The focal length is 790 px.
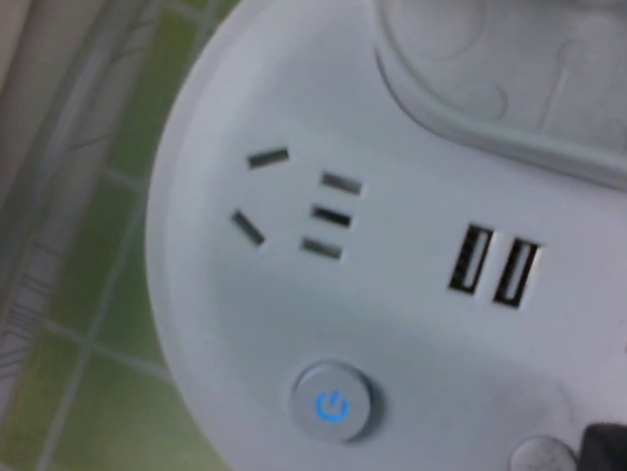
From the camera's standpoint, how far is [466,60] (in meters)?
0.14

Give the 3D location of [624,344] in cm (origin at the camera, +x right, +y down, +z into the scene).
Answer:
(5.7, 2.0, 14.3)

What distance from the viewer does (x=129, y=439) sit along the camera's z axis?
0.623ft

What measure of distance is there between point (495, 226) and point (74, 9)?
3.88 inches

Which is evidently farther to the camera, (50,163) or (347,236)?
(50,163)

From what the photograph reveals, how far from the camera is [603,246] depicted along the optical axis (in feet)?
0.46

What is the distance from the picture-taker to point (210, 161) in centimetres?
14.7

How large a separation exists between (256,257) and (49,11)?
0.07m

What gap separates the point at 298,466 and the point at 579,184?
0.248 feet

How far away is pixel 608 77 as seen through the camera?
5.49 inches

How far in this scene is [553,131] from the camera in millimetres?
140

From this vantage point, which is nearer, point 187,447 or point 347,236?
point 347,236

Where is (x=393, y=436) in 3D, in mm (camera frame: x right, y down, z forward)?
(15, 39, 150)

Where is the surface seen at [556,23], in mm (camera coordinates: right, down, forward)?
(43, -37, 139)

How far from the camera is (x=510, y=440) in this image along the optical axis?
0.483 feet

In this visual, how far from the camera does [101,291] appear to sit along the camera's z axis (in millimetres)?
185

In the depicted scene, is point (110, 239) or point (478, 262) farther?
point (110, 239)

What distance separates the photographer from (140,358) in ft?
0.61

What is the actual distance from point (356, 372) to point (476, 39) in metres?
0.06

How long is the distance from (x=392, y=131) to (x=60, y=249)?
0.09m

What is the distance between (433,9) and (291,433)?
0.08 metres
